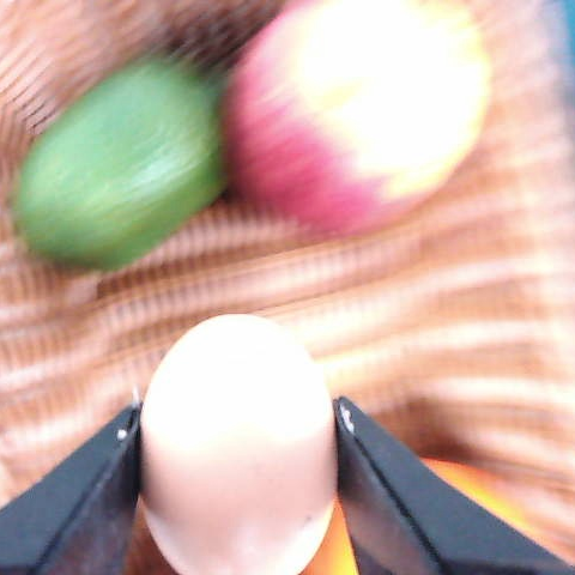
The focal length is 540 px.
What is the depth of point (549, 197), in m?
0.16
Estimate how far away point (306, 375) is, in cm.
11.2
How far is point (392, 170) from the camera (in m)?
0.15
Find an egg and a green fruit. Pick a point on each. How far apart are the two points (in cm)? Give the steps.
Egg: pixel (236, 419), depth ≈ 10.4 cm
Green fruit: pixel (127, 164), depth ≈ 15.7 cm
Offset across the image ≈ 6.9 cm
Depth offset = 15.7 - 10.4 = 5.3 cm
Total distance = √(offset across the image² + depth offset²) = √(6.9² + 5.3²) = 8.7 cm
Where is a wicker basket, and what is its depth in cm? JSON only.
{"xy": [455, 318], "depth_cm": 20.3}
